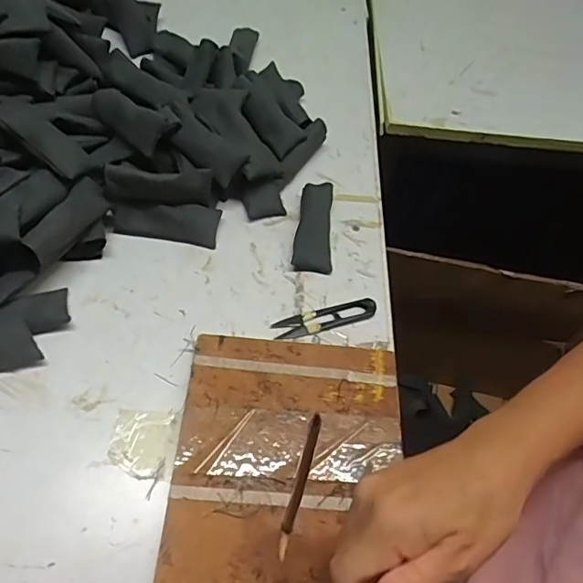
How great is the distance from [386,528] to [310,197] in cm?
38.3

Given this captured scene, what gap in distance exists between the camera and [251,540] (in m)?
0.366

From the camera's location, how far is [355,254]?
0.537 metres

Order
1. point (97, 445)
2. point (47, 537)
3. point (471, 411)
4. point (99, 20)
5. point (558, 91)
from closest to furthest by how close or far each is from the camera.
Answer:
point (47, 537) → point (97, 445) → point (99, 20) → point (558, 91) → point (471, 411)

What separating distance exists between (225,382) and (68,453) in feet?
0.433

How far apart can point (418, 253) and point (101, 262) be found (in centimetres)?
55.5

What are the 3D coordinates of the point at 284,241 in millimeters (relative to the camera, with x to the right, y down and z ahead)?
(-7, -52, 533)

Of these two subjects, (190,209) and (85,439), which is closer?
(85,439)

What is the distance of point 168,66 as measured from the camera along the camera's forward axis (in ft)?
2.097

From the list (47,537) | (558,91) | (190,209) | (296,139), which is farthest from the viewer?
(558,91)

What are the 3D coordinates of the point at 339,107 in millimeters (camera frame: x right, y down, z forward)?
(62, -240, 666)

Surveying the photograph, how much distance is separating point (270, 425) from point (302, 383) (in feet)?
0.150

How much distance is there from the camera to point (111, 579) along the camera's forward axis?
0.355 m

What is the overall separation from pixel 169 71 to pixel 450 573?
60.6 centimetres

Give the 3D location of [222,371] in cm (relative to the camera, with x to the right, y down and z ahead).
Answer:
(-5.9, 6.8, 43.8)

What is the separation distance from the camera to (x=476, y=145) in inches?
26.36

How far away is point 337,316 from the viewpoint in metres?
0.488

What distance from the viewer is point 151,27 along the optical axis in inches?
27.67

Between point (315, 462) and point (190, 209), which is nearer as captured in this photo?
point (315, 462)

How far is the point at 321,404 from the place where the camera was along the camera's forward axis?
0.430 meters

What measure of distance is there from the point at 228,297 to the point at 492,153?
419 millimetres

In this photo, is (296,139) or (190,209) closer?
(190,209)

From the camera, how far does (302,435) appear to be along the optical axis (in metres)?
0.412
